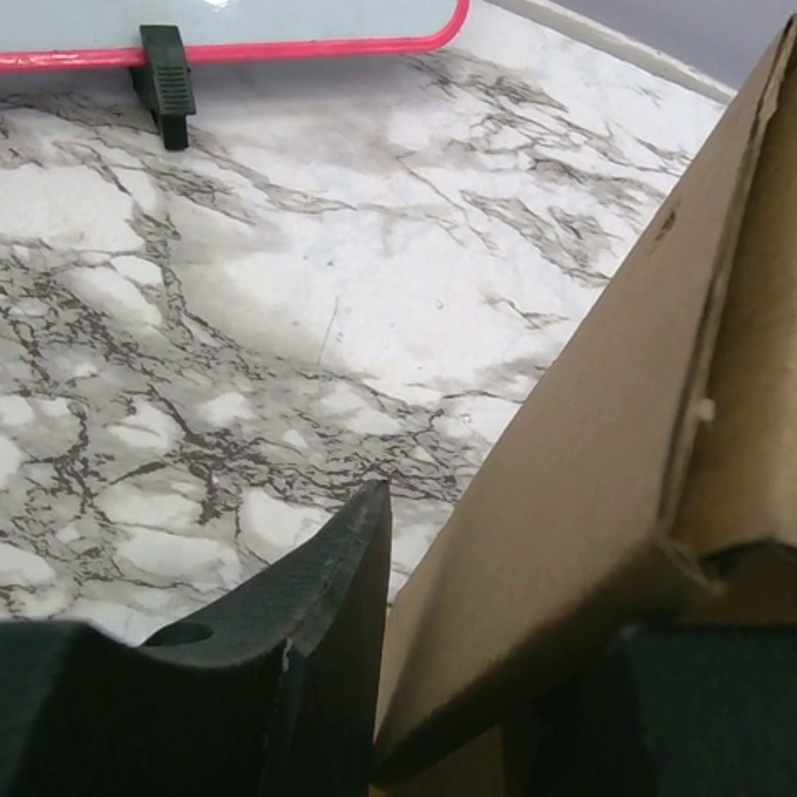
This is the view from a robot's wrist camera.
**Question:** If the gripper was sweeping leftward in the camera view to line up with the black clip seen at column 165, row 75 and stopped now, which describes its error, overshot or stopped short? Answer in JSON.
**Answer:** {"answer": "stopped short"}

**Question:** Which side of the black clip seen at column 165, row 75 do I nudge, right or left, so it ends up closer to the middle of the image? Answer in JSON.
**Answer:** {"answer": "left"}

